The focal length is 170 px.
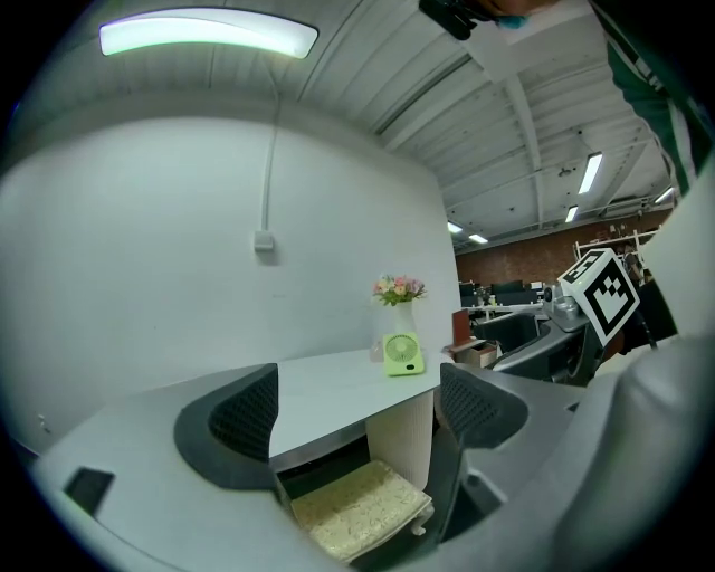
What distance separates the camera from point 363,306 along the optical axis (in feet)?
3.430

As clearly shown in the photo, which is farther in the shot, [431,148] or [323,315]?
[431,148]

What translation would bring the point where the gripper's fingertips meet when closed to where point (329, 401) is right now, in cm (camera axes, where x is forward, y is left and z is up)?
(29.4, 9.4, -26.9)

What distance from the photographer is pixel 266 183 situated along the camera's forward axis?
76.9cm

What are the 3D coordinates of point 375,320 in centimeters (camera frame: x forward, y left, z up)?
(108.9, -10.2, -23.4)

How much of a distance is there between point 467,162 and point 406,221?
158.0cm

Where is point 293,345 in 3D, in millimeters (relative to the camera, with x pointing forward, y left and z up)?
(779, 335, -306)

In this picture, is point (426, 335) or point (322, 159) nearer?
point (322, 159)

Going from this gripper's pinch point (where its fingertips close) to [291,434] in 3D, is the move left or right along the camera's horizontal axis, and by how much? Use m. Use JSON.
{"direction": "left", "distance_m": 0.157}

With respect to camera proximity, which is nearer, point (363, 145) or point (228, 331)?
point (228, 331)

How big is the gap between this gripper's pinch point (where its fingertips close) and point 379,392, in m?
0.415

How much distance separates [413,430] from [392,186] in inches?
65.83

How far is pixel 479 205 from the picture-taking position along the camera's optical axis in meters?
2.951

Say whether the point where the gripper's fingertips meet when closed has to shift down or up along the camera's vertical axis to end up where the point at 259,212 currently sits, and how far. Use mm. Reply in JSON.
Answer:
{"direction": "up", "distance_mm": 420}

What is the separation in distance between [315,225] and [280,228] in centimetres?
19.9

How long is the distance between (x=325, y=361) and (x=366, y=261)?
2.168ft

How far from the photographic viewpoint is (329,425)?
30.9cm

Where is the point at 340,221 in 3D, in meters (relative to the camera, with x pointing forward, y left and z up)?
(1.015, 0.127, 0.395)

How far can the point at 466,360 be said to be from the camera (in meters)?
1.417

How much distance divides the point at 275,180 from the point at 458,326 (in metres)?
2.143

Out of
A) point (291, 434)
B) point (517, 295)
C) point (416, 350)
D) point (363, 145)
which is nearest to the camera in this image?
point (291, 434)

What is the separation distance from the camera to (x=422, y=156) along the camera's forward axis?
5.723 feet

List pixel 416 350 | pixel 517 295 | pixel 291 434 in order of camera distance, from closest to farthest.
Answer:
pixel 291 434
pixel 416 350
pixel 517 295

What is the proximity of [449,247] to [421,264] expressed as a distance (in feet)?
2.349

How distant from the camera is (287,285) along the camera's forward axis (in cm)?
79.9

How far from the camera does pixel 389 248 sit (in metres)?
1.240

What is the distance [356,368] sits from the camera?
62.3 centimetres
